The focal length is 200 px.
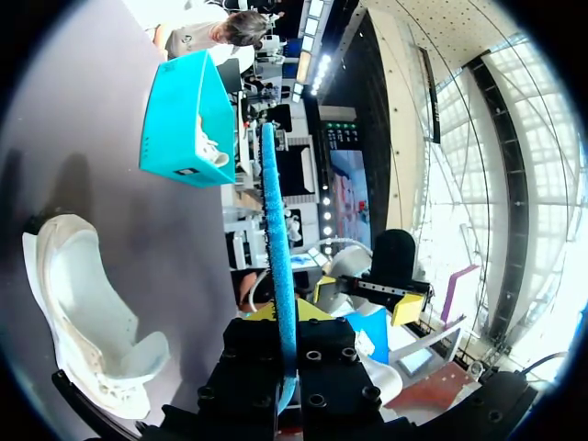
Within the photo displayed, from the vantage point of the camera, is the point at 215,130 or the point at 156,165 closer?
the point at 156,165

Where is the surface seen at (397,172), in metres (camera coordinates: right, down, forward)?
(3.049, -1.534, 4.905)

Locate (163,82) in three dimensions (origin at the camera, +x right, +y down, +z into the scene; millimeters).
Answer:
(-297, -332, 283)

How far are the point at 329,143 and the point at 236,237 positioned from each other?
16.236 feet

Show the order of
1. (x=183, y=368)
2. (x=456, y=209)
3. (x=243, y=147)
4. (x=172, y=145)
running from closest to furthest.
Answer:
(x=172, y=145)
(x=183, y=368)
(x=243, y=147)
(x=456, y=209)

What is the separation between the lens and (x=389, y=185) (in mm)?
5547

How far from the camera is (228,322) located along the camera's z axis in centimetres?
78.9

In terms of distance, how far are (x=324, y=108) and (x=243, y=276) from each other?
22.599 feet

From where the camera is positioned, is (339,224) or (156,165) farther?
(339,224)

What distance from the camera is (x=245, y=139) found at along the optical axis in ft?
7.207

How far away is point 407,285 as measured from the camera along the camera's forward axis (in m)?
0.215

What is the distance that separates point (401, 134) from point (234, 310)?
235.80 inches

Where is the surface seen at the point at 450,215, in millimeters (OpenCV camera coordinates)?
(4261, -262, 3945)

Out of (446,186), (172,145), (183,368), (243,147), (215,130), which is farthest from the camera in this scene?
(446,186)

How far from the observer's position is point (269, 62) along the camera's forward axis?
4293 mm

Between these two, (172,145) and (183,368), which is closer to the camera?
(172,145)

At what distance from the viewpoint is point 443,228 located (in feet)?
13.688

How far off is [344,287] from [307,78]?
7.347 metres

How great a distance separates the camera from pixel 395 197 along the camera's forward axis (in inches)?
205.52

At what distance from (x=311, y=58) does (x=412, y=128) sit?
12.542 feet

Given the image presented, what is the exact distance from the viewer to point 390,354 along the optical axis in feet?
4.941

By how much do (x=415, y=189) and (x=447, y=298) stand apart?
14.478 ft

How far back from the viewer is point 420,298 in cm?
14.6
